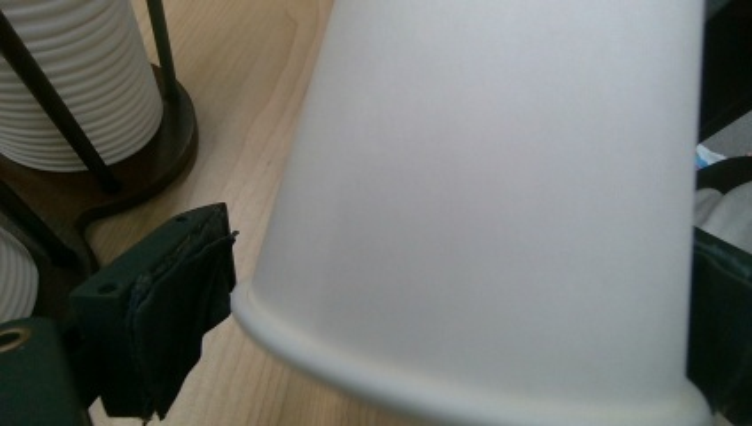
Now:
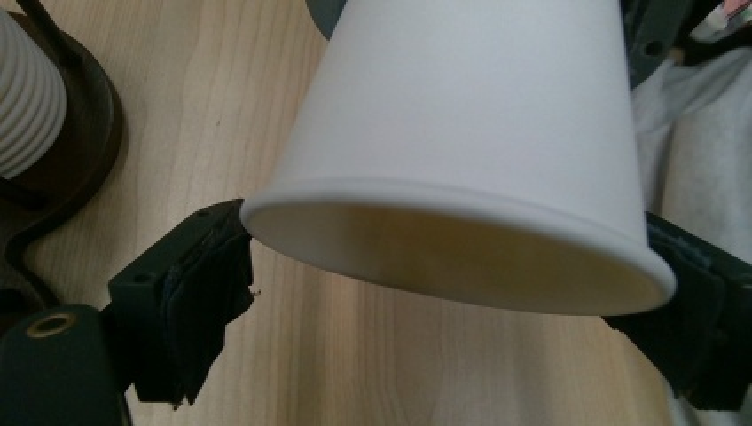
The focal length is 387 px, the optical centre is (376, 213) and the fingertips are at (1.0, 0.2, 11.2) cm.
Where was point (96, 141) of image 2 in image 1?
[171, 154]
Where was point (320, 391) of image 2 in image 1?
[302, 409]
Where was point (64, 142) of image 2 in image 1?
[149, 149]
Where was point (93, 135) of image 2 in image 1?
[170, 150]
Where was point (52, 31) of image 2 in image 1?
[171, 73]
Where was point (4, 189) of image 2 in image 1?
[100, 171]
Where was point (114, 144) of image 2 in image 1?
[185, 160]
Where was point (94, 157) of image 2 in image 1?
[166, 165]
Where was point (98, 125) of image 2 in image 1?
[176, 143]
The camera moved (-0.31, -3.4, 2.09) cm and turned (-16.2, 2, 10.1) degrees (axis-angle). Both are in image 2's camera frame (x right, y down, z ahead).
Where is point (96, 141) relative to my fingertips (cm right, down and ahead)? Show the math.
In image 1: (171, 154)
Lens distortion: small
Without the rotation = (171, 154) rotated by (16.2, -2, -10.1) degrees = (119, 75)
Shift in y = 75 − 141 = -66 px
Pixels from centre = 75 − 213 = -138 px
Depth = (focal length × move down − pixels from centre × move ahead) ÷ shift = (387 × (-3.4) − (-138) × 2.09) ÷ (-66) = (-1315.8 − (-288.42)) ÷ (-66) = -1027.38 ÷ (-66) = 15.6 cm
Right of the camera = (x − centre x) × depth ÷ focal length = (96 − 376) × 15.6 ÷ 387 = -11.3 cm
Down from the camera = (y − centre y) × depth ÷ focal length = (141 − 213) × 15.6 ÷ 387 = -2.9 cm
From the fingertips = (right, down, depth) − fingertips = (-11.3, -2.9, 15.6) − (1.0, 0.2, 11.2) = (-12.3, -3.1, 4.4) cm
Between the fingers? no
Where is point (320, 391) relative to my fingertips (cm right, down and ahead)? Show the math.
In image 1: (302, 409)
Lens distortion: small
Without the rotation = (302, 409) rotated by (16.2, -2, -10.1) degrees = (319, 297)
Shift in y = 297 − 391 = -94 px
Pixels from centre = 297 − 213 = 84 px
Depth = (focal length × move down − pixels from centre × move ahead) ÷ shift = (387 × (-3.4) − 84 × 2.09) ÷ (-94) = (-1315.8 − 175.56) ÷ (-94) = -1491.36 ÷ (-94) = 15.9 cm
Right of the camera = (x − centre x) × depth ÷ focal length = (320 − 376) × 15.9 ÷ 387 = -2.3 cm
Down from the camera = (y − centre y) × depth ÷ focal length = (391 − 213) × 15.9 ÷ 387 = 7.3 cm
From the fingertips = (right, down, depth) − fingertips = (-2.3, 7.3, 15.9) − (1.0, 0.2, 11.2) = (-3.3, 7.1, 4.7) cm
Between the fingers? no
